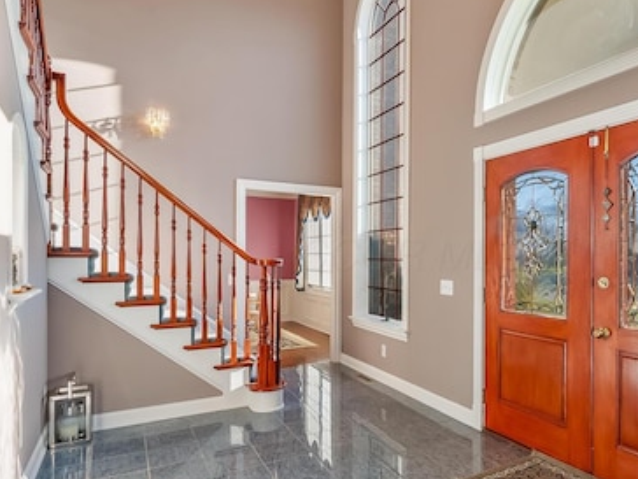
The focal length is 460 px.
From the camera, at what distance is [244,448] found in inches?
133

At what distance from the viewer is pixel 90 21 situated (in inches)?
184

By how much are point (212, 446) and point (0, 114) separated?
238 centimetres

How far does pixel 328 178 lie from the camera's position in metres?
5.54

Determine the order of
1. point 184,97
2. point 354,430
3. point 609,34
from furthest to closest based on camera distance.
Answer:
1. point 184,97
2. point 354,430
3. point 609,34

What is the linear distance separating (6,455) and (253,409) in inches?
75.5

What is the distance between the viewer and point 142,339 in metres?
4.00

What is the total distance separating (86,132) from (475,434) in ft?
12.0

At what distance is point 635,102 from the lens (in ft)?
7.39

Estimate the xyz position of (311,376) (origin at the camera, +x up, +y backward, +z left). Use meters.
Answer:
(-1.50, -5.11, 0.04)

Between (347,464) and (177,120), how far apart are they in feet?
11.7

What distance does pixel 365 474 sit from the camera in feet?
9.19

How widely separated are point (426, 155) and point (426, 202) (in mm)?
431

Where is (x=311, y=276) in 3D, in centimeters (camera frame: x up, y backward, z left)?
(-69, -867, 5)

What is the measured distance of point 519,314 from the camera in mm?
3051

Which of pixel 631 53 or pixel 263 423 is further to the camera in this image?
pixel 263 423

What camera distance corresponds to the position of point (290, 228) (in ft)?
30.9

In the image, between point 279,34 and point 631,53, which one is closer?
point 631,53

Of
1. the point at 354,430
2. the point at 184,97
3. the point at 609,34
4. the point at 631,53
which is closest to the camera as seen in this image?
the point at 631,53

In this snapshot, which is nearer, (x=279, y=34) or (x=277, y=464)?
(x=277, y=464)

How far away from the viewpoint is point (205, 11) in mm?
5045

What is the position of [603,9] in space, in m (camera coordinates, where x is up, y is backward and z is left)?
(1.51, -2.76, -1.87)

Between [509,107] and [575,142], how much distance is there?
0.66 metres
